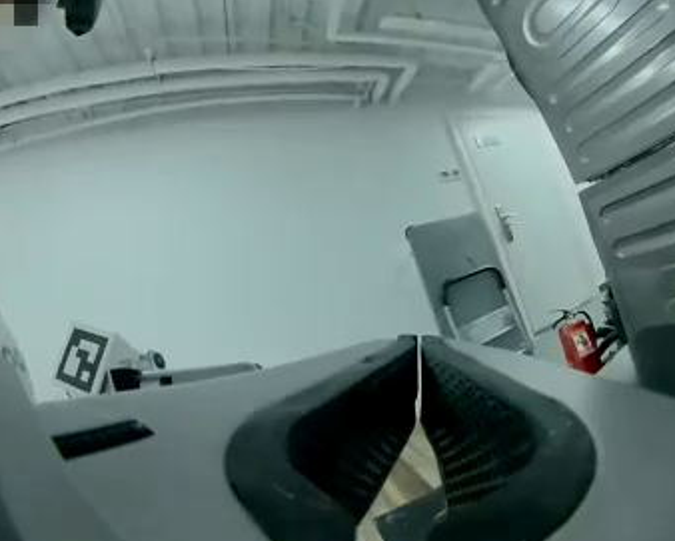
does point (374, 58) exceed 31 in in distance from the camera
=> yep
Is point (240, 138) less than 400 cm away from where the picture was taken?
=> yep
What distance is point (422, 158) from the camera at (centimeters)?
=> I'd estimate 225.5 cm.
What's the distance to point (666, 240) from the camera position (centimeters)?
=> 42.4 cm, roughly.
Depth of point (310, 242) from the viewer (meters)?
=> Roughly 2.012 m from the viewpoint.
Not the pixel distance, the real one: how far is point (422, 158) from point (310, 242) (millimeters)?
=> I get 1139 mm.
